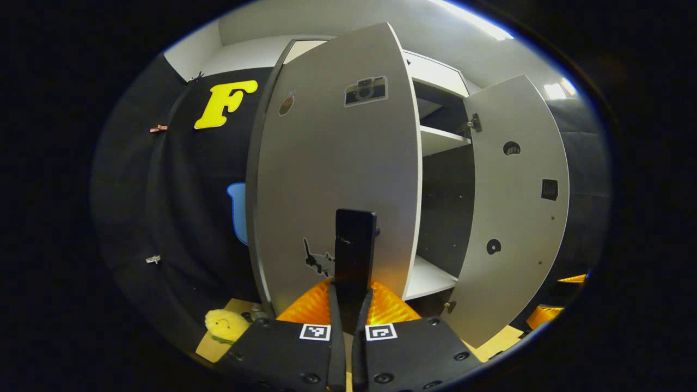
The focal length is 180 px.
Looking through the camera, the spot at pixel [385, 247] is about 131 mm away.
Measured point to point, the spot at pixel [366, 192] and the spot at pixel [220, 234] are 509 mm apart.
When the spot at pixel [330, 106] and the spot at pixel [220, 234] are compared by distance to the camera, the closer is the spot at pixel [330, 106].
The spot at pixel [340, 199] sits 143 mm from the camera.
The spot at pixel [214, 261] appears at a camera distance of 410 mm.
A straight line from the spot at pixel [214, 261] to the spot at pixel [351, 164] would be 581 mm long.
